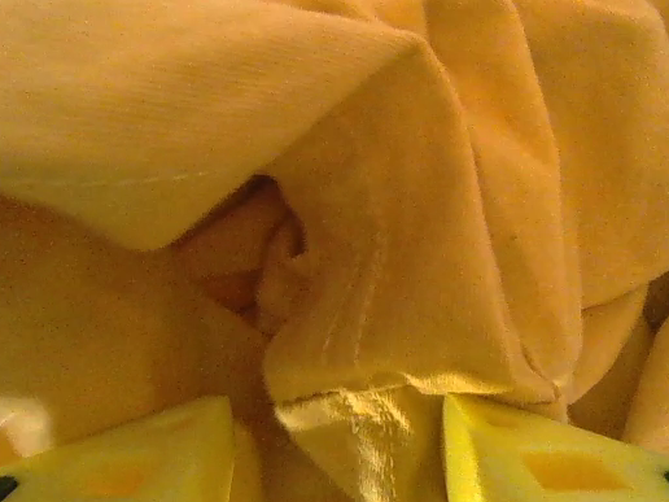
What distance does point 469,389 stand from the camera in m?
0.081

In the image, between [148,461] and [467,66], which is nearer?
[148,461]

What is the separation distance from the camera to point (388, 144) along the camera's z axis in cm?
7.5

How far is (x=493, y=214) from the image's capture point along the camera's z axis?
9.0cm

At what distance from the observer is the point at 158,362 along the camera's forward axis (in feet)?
0.265

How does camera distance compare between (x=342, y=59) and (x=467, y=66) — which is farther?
(x=467, y=66)

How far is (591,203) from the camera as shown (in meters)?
0.125

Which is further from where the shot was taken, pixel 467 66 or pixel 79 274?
pixel 467 66

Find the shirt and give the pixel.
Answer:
[359,308]

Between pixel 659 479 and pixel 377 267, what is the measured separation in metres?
0.044

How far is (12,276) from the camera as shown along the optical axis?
6.8 cm

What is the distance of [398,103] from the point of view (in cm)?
7.2

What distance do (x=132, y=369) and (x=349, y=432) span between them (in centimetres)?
3.7

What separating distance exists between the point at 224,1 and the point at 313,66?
0.014 meters

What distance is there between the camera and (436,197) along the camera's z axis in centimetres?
7.5

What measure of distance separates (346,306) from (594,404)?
3.96 inches

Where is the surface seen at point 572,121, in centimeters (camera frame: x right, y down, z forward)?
(5.3, -2.9, 11.3)

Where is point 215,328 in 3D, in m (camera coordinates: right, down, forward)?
(-0.021, 0.013, 0.089)
